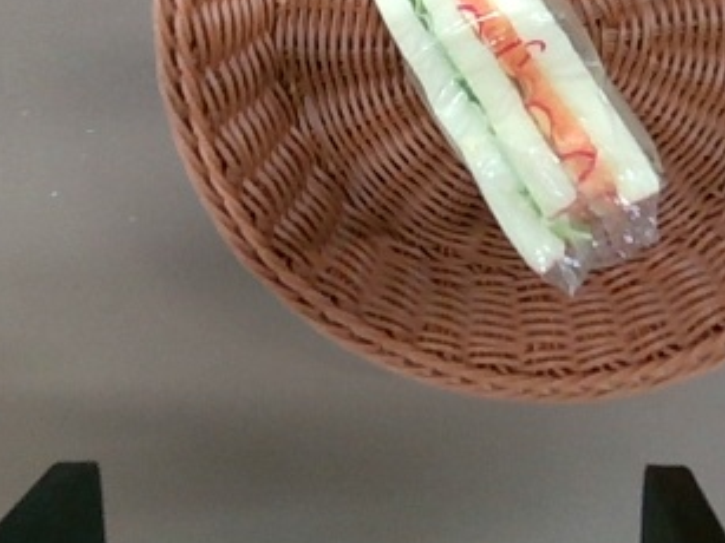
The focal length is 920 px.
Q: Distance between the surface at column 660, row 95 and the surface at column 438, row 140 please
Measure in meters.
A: 0.093 m.
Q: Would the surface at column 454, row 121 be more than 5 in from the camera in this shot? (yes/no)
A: Yes.
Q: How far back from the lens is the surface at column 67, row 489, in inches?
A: 5.6 in.
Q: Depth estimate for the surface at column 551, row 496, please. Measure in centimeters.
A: 46.9 cm.
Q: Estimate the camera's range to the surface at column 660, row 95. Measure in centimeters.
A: 36.1 cm.
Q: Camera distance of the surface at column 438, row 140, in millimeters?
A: 375 mm.
